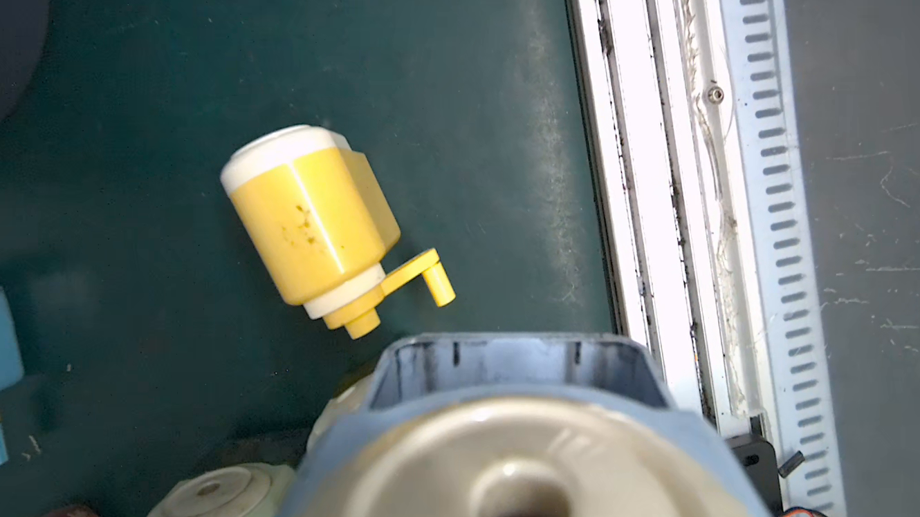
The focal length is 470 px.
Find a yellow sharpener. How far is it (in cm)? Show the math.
Position in the image: (315, 215)
Endpoints: (283, 129), (376, 307)
Span in the image = sqrt((376 - 283)^2 + (307 - 129)^2) = 201 px
Real span ≈ 7.8 cm
Distance = focal length * real span / span in the image = 470 * 7.8 / 201 = 18.2 cm
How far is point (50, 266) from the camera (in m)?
0.247
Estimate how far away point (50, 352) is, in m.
0.249
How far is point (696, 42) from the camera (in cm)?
28.3
